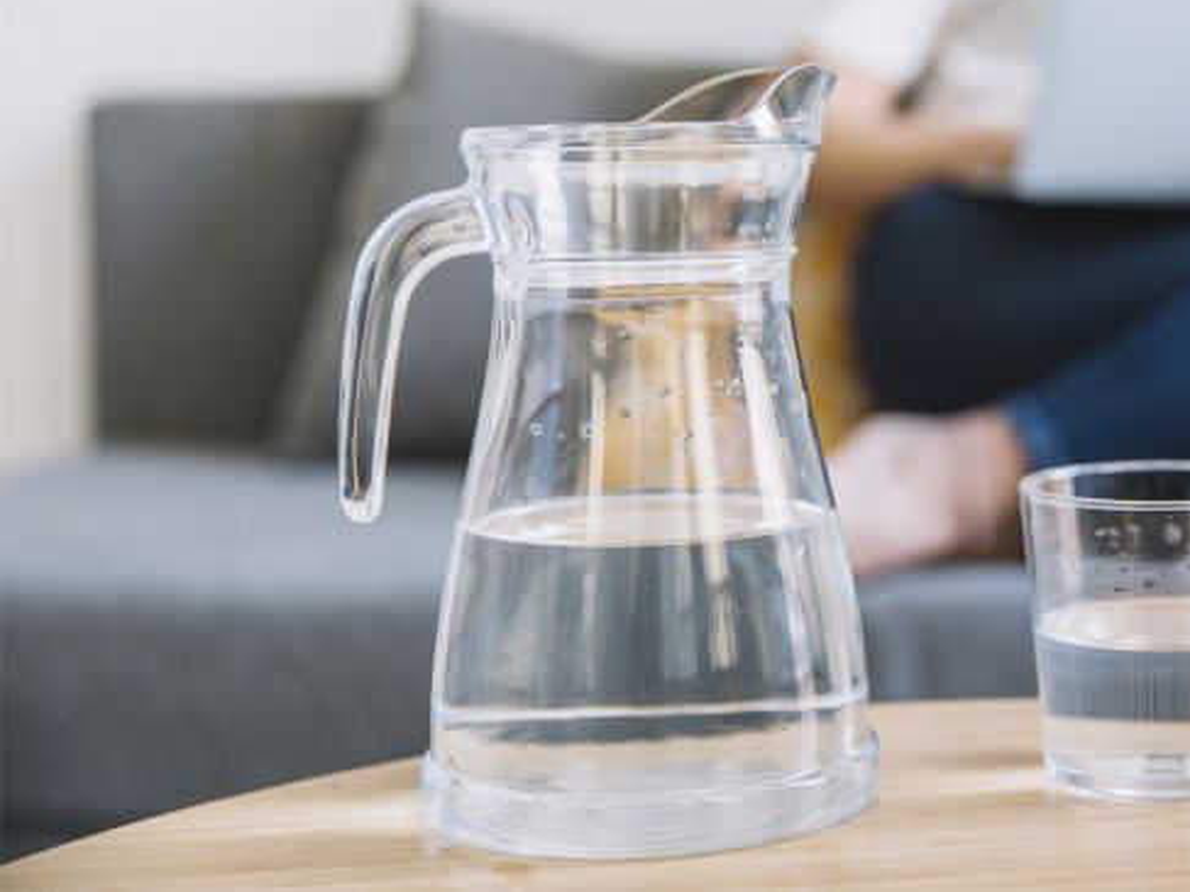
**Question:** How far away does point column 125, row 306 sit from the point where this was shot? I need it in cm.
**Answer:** roughly 224.2 centimeters

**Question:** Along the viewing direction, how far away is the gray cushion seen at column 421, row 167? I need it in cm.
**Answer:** roughly 211.6 centimeters

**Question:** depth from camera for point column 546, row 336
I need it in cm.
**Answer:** roughly 107.7 centimeters

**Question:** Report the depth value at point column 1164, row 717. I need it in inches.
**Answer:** roughly 43.1 inches

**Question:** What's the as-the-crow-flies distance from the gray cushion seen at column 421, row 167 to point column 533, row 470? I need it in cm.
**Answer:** roughly 107.7 centimeters

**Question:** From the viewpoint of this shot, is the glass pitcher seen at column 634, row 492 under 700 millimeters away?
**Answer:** nope

